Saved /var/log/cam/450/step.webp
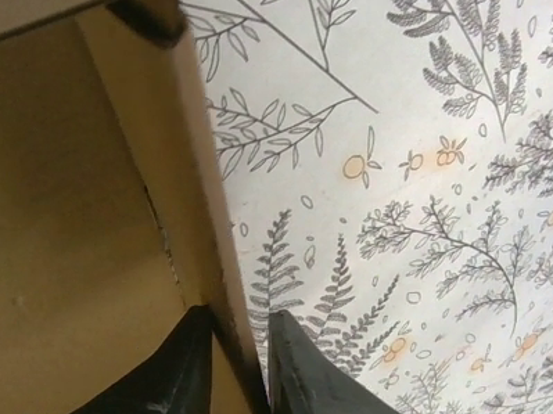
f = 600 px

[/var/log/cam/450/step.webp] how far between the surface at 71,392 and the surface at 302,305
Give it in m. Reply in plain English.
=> 0.087 m
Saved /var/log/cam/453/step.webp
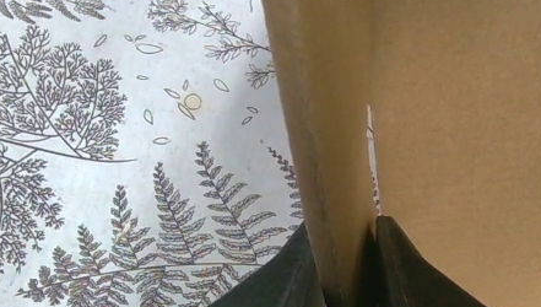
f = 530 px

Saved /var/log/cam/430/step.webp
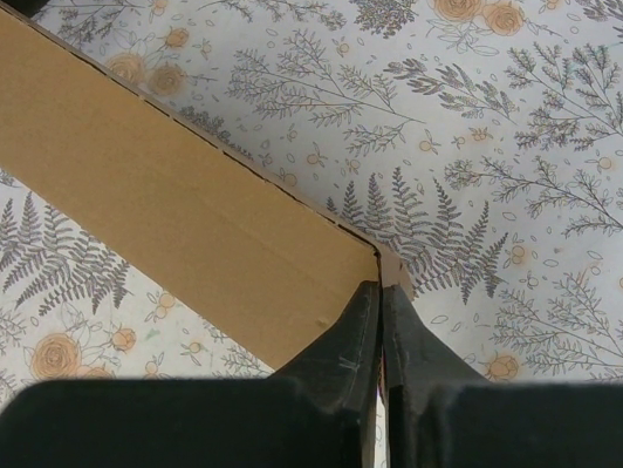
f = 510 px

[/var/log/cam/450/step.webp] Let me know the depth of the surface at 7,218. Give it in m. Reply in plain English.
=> It's about 0.135 m away.
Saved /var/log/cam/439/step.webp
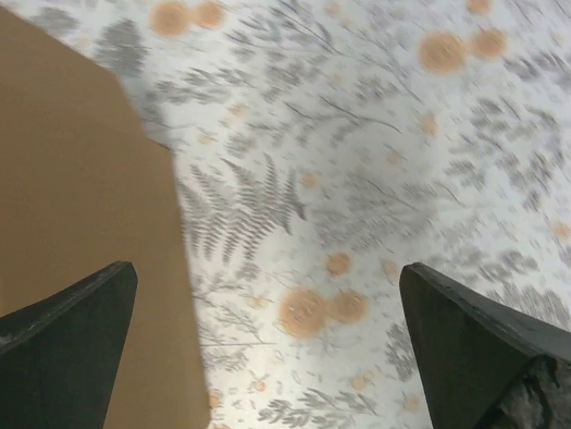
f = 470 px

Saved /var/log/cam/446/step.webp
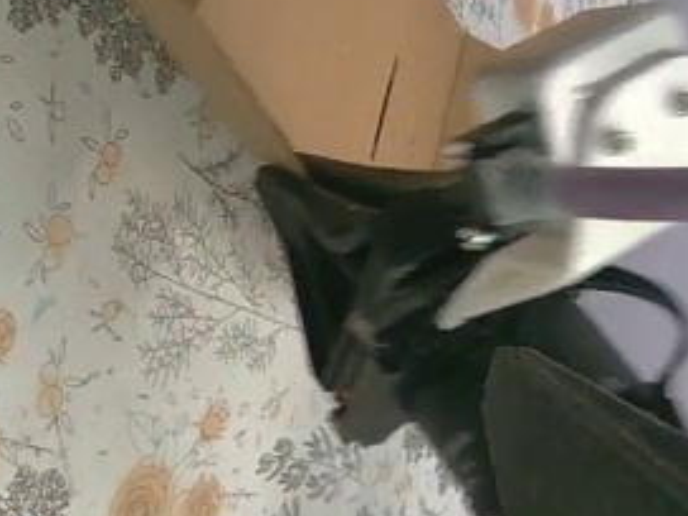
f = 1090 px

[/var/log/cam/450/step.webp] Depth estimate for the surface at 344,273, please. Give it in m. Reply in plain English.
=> Close to 0.220 m.
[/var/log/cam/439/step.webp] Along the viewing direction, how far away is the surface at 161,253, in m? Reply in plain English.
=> Estimated at 0.390 m.
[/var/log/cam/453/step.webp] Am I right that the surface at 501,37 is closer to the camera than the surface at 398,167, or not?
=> Yes
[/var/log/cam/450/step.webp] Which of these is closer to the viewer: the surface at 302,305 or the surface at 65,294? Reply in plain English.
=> The surface at 65,294 sits closer.
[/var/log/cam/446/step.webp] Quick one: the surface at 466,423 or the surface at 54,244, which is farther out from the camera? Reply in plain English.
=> The surface at 54,244.
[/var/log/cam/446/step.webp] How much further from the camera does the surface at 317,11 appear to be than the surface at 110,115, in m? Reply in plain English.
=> I'd say 0.100 m.
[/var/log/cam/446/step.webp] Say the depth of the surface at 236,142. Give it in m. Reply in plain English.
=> About 0.457 m.
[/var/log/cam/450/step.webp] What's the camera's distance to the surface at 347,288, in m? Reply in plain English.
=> The camera is 0.226 m from the surface at 347,288.
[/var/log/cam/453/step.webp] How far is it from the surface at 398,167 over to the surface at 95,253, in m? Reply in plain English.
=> 0.128 m or so.
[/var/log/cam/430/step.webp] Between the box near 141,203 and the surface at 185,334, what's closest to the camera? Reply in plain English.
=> The nearer one is the box near 141,203.
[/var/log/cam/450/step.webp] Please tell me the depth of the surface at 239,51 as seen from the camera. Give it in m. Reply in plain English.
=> It's roughly 0.152 m from the lens.
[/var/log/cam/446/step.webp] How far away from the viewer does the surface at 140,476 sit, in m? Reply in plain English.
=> It's roughly 0.430 m from the lens.
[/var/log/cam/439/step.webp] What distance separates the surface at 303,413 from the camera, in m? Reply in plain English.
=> Maybe 0.424 m.
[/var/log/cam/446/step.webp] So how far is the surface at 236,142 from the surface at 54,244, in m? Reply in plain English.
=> 0.111 m
